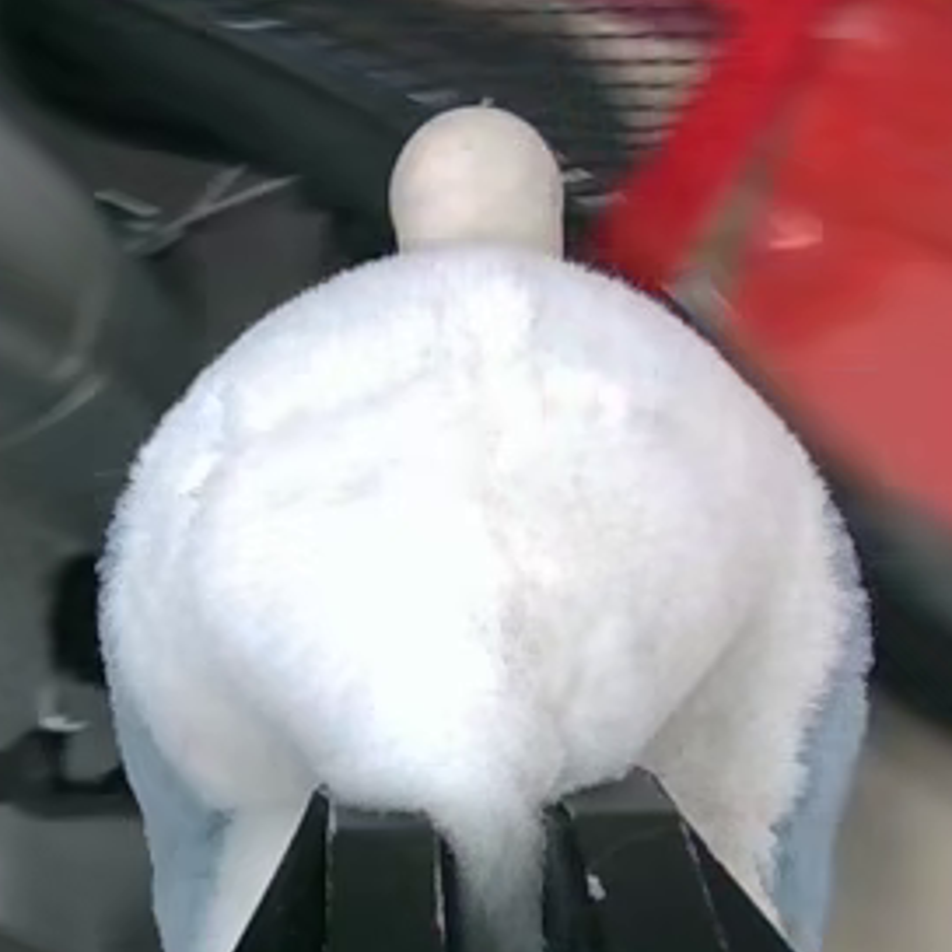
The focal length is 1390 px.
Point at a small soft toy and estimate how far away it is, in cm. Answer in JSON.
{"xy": [470, 547], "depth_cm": 8.6}
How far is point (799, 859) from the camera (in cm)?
10.1
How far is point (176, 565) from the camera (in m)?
0.094
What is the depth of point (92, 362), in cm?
44.9
